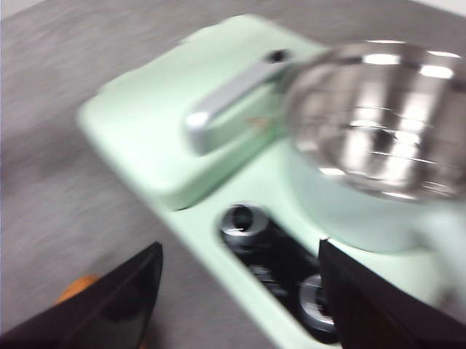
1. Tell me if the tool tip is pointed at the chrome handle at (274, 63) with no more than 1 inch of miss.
no
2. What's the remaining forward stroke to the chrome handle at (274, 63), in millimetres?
About 206 millimetres, forward only.
